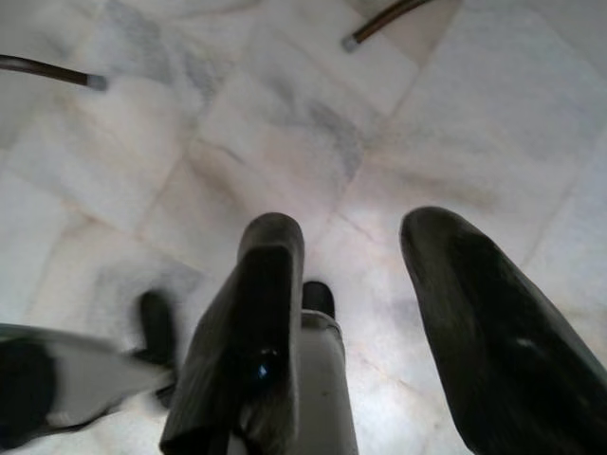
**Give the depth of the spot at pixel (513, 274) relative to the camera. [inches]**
2.7 inches

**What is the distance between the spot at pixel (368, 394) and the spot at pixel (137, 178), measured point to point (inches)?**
20.8 inches

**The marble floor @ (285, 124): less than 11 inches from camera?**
No

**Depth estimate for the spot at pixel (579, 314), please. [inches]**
24.4 inches

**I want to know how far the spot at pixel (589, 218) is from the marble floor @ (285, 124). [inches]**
21.0 inches

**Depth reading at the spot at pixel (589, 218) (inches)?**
24.9 inches

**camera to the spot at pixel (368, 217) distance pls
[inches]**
25.1 inches

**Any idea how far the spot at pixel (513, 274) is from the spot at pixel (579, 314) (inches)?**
27.7 inches

